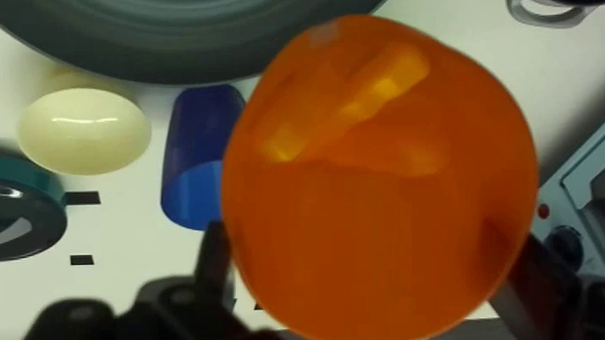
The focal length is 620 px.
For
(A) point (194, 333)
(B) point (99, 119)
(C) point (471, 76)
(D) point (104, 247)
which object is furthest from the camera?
(D) point (104, 247)

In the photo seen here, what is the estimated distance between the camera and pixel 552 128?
1.767 feet

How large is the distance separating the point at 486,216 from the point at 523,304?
0.023 metres

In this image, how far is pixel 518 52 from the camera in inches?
17.85

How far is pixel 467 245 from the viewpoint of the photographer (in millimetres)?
161

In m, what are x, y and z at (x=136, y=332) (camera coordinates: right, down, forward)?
(-0.031, 0.031, 0.115)

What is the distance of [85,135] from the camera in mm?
404

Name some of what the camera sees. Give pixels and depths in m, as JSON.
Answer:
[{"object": "orange cup", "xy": [372, 228], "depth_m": 0.166}]

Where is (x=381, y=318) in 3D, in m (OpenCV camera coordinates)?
(0.020, 0.038, 0.163)

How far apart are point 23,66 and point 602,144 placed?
1.391 ft

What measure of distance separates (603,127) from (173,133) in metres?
0.327

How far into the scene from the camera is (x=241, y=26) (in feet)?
1.192

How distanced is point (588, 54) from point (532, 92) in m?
0.045

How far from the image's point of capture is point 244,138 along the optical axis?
0.144m

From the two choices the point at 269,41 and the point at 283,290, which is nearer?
the point at 283,290

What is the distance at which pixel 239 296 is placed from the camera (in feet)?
2.248

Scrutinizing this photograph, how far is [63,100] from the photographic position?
0.374m

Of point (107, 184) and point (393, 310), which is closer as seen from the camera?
point (393, 310)
